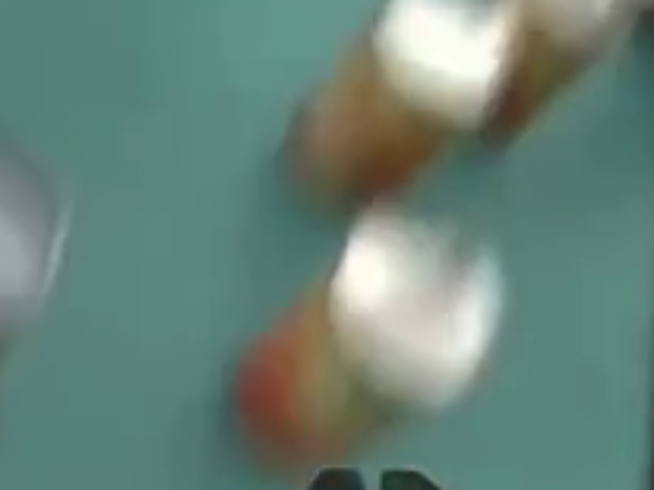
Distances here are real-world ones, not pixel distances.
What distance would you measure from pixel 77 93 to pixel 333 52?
153 millimetres

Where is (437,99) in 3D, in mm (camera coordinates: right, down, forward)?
(46, -61, 445)

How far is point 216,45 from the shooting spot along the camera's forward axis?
52.1 cm

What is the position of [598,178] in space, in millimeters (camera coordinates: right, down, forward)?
(159, -38, 618)

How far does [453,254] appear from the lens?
0.391m

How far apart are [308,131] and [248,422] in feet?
0.498

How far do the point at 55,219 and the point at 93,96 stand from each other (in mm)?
148

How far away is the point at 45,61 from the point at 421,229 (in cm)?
20.0

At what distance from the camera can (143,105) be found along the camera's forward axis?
0.480 meters

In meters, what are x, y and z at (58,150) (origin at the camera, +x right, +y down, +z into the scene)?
(-0.117, -0.041, 0.445)

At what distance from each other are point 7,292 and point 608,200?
40.2cm

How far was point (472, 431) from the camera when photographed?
1.569 feet

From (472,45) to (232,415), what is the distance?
0.192m

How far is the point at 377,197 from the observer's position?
0.509 meters

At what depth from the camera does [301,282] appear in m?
0.474

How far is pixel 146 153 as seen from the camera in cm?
46.8

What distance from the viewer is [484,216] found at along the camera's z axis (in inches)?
21.89

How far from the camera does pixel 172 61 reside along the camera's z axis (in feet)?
1.648
